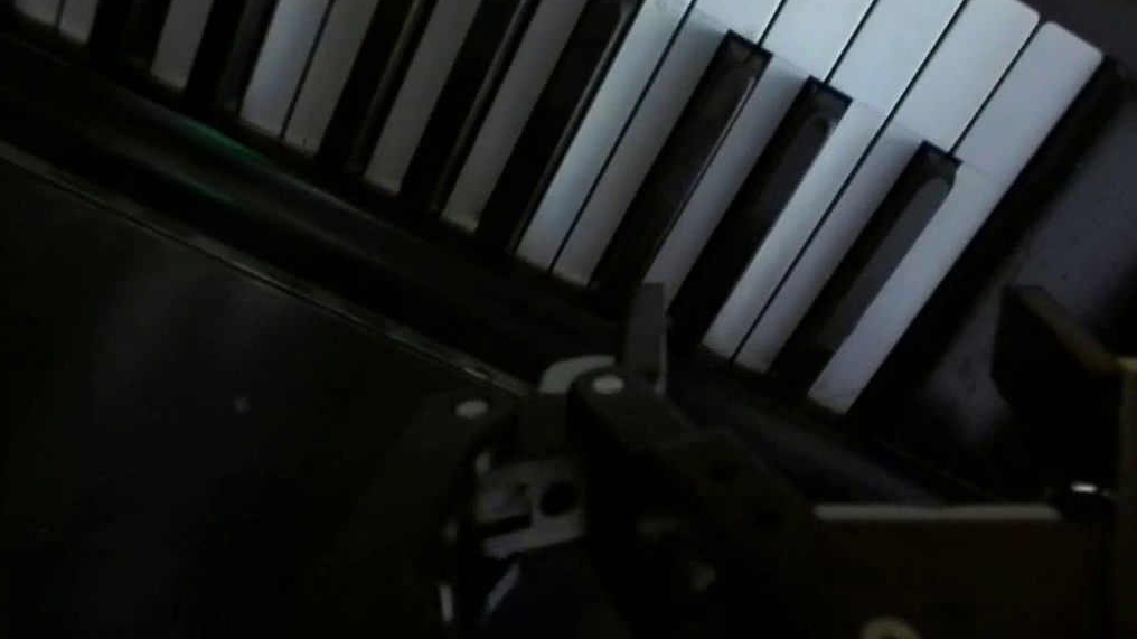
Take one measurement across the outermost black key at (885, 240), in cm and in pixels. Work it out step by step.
Actual size ≈ 9.5 cm
Edge pixels: (788, 384), (945, 153)
Size in the image = √((945 - 788)² + (384 - 153)²) = 279 px
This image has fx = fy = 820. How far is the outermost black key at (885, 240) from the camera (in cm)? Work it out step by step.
Distance from the camera = focal length × actual size / size in the image = 820 × 9.5 / 279 = 27.9 cm
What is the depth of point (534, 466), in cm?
11.3
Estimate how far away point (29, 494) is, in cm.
19.5
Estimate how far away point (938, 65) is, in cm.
25.2
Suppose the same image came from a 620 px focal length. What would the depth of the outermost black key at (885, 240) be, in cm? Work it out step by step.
Distance from the camera = focal length × actual size / size in the image = 620 × 9.5 / 279 = 21.1 cm
